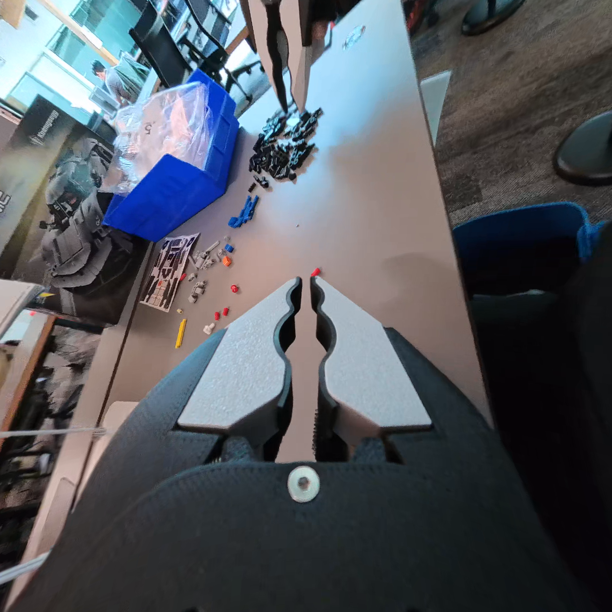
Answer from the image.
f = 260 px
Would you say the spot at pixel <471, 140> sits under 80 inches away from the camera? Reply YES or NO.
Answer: YES
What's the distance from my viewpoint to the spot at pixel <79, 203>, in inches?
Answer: About 20.8 inches
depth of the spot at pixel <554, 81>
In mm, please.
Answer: About 912 millimetres
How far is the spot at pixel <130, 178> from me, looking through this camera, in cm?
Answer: About 50.0 centimetres
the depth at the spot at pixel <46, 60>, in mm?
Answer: About 4323 millimetres
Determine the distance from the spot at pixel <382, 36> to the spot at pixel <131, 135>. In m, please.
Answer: About 0.462 metres
